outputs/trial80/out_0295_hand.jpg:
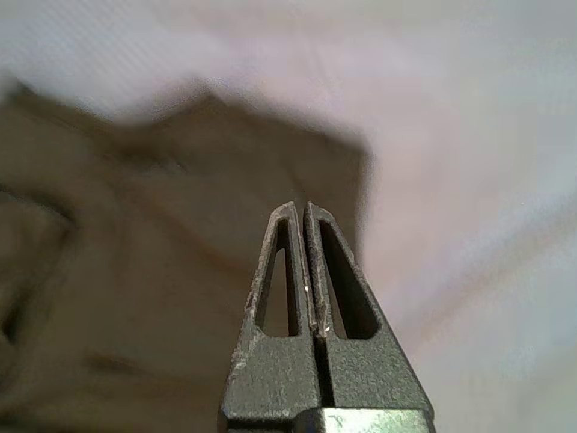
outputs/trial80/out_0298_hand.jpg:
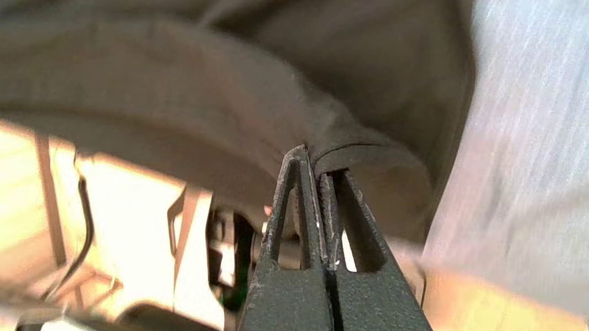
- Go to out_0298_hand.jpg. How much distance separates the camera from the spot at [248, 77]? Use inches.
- ~7.5 in
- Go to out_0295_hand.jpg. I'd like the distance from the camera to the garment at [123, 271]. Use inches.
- ~12.8 in
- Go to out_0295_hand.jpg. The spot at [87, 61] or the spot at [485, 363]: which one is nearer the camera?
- the spot at [485, 363]
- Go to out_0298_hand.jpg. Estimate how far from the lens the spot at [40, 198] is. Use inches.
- ~55.5 in
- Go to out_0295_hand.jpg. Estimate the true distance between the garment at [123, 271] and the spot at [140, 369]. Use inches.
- ~3.3 in
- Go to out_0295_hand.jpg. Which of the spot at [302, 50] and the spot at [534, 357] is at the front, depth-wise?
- the spot at [534, 357]
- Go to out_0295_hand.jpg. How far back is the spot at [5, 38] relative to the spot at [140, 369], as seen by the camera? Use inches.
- ~2.4 in
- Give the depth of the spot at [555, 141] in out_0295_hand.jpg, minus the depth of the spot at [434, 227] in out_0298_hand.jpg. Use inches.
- 1.9 in
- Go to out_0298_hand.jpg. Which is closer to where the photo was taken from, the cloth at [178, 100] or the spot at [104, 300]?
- the cloth at [178, 100]
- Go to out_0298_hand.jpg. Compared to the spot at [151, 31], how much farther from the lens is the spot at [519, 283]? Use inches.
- ~1.3 in
